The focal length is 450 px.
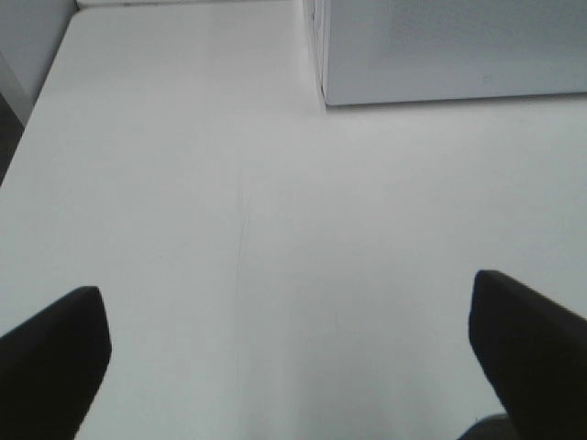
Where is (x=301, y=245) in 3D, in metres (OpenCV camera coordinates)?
(0.009, 0.042, 0.415)

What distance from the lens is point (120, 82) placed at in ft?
1.86

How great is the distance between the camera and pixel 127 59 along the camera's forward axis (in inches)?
23.36

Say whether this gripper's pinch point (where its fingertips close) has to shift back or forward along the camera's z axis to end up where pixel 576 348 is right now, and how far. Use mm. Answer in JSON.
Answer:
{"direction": "back", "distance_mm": 39}

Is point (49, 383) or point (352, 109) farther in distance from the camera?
point (352, 109)

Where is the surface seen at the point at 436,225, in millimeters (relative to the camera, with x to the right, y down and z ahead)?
(134, 23, 423)

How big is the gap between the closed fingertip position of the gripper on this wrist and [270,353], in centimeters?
25.3

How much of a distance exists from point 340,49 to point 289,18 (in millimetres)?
220

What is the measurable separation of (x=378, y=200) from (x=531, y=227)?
5.47 inches

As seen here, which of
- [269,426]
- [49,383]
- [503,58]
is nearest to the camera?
[49,383]

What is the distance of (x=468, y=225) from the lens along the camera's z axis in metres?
0.42

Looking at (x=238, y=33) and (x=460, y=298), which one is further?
(x=238, y=33)

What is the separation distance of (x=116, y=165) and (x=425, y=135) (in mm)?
332

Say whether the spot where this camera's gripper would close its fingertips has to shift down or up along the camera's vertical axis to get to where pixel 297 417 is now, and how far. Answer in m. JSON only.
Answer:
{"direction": "down", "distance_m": 0.125}

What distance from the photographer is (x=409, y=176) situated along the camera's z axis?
1.504 feet

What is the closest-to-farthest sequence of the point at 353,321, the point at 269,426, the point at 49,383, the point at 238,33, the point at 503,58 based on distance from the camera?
the point at 49,383 → the point at 269,426 → the point at 353,321 → the point at 503,58 → the point at 238,33

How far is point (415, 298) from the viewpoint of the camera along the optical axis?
14.96 inches

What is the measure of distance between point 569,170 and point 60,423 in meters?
0.49

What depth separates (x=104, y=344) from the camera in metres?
0.12

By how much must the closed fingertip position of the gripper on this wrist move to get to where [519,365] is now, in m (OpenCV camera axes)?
(0.050, 0.005, -0.020)

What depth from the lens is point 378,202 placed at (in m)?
0.44

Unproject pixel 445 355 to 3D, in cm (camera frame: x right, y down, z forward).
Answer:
(11.8, 12.0, 35.2)

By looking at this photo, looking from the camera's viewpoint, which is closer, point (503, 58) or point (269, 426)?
point (269, 426)

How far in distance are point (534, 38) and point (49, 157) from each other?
0.52 meters

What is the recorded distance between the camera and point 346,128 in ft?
1.65

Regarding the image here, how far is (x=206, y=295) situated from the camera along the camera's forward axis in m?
0.39

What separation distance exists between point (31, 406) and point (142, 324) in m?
0.30
